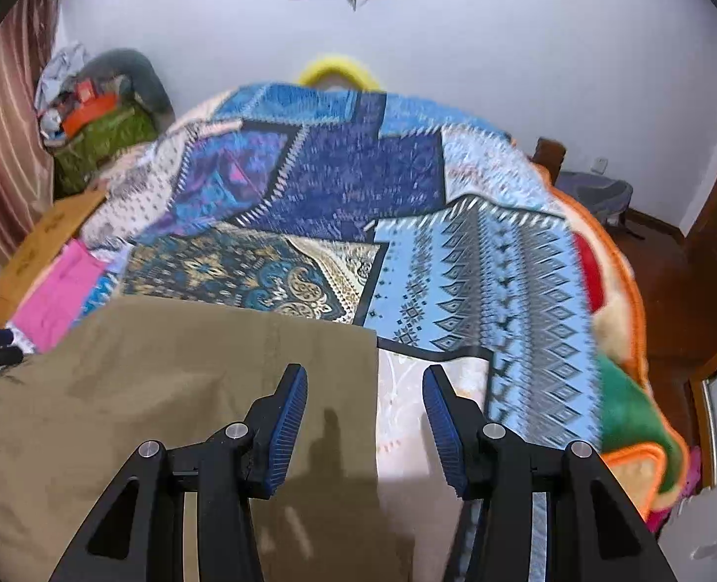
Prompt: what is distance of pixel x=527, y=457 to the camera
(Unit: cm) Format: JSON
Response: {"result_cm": 6.1}

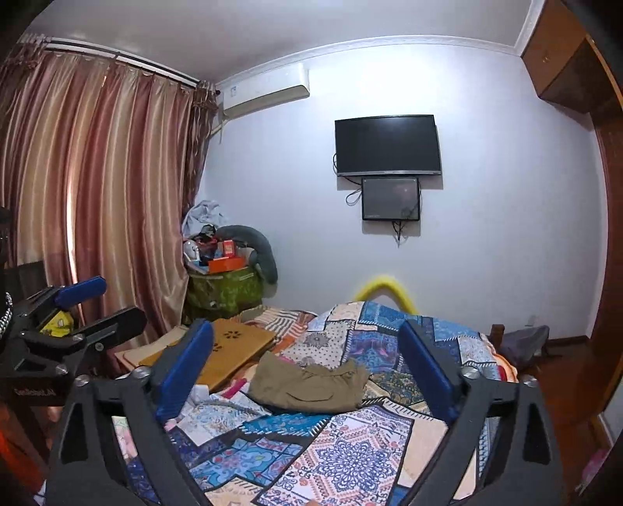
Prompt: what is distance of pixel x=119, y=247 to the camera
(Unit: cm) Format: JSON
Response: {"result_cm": 126.3}

